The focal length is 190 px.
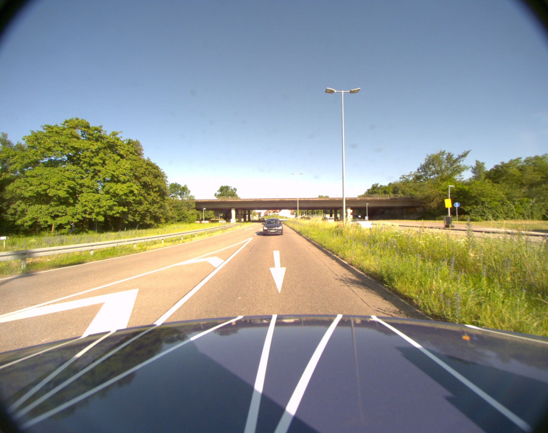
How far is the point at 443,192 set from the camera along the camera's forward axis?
46.4 meters

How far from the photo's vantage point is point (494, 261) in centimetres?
404

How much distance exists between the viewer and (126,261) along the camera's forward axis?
8.75 meters

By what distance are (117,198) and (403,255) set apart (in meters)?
21.8

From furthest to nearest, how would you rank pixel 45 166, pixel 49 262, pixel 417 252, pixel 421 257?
pixel 45 166
pixel 49 262
pixel 417 252
pixel 421 257

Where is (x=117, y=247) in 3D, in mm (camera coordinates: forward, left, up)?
(9741, 7987, -1449)

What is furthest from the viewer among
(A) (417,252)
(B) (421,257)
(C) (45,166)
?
(C) (45,166)

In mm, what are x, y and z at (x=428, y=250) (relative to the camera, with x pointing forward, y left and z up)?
(5203, -4142, -847)

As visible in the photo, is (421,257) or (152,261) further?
(152,261)

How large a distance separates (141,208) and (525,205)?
2593 inches

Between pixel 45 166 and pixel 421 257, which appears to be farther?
pixel 45 166

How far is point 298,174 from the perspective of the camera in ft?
128

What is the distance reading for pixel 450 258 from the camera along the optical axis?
15.2 feet

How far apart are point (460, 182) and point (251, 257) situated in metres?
62.1

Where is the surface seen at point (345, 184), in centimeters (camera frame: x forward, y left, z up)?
(1309, -476, 231)

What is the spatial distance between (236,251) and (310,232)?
656 cm

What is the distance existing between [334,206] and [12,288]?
6378 centimetres

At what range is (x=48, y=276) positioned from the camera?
21.9 feet

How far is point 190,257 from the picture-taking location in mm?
8959

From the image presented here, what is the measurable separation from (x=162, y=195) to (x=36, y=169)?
9.98 meters

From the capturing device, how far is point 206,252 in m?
10.1

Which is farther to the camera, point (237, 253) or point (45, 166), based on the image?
point (45, 166)

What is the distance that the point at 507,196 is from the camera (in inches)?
1552
